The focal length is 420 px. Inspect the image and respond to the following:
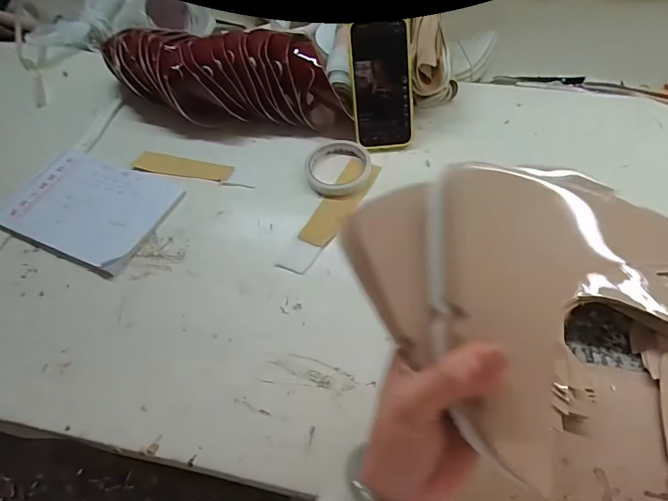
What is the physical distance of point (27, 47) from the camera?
0.774 metres

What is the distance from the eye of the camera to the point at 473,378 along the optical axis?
0.678 ft

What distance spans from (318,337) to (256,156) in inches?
11.30

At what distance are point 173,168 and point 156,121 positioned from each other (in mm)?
108

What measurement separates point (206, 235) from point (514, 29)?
59.2cm

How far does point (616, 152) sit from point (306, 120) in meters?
0.440

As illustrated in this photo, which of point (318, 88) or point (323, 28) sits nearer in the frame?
point (318, 88)

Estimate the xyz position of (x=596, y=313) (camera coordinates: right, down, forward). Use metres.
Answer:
(0.268, 0.064, 0.407)

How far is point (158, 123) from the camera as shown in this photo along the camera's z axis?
2.156ft

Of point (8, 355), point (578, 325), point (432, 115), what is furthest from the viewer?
point (432, 115)

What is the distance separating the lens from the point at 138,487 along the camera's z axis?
1064 mm

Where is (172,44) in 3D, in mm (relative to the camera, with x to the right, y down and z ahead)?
(-226, -291, 601)

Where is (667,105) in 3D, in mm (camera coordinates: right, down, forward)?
(496, -215, 588)

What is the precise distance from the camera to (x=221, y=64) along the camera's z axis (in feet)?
1.935

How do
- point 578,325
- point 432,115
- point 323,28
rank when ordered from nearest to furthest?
point 578,325, point 432,115, point 323,28

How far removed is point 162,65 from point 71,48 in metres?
0.320

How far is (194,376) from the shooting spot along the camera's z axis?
44.6 centimetres

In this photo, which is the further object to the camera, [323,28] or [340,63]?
[323,28]

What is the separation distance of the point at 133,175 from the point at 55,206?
101mm

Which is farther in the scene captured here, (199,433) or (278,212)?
(278,212)

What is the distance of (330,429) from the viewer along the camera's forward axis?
1.315ft

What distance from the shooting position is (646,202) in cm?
50.1

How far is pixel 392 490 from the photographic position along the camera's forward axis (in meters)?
0.242
